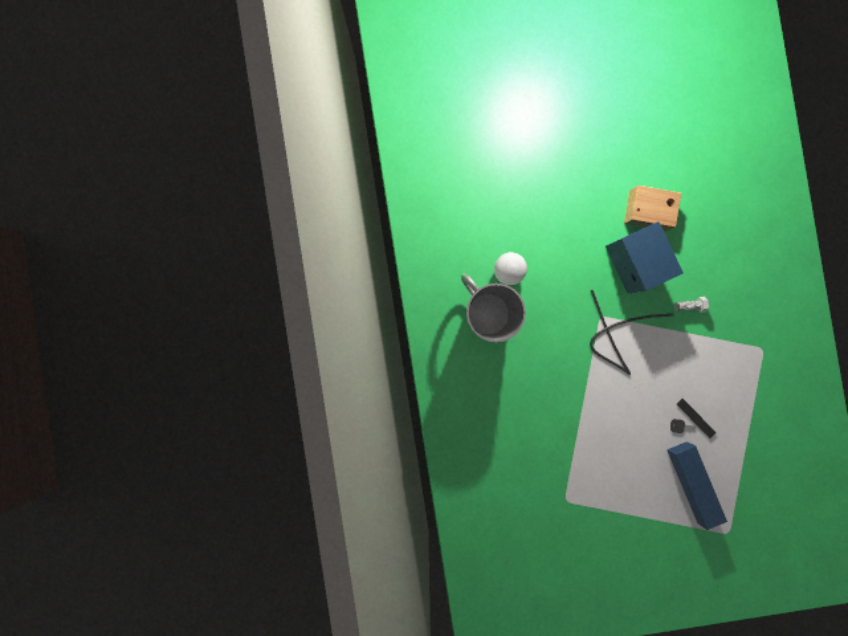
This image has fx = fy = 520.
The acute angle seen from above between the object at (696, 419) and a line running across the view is 46 deg.
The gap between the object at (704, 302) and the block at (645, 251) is 48 millimetres.
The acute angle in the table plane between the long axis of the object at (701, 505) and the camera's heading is 21 deg.
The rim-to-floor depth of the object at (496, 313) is 104 millimetres.
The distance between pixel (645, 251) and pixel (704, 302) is 159 millimetres.
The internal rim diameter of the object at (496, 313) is 88 millimetres.
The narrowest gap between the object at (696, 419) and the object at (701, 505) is 34 millimetres.
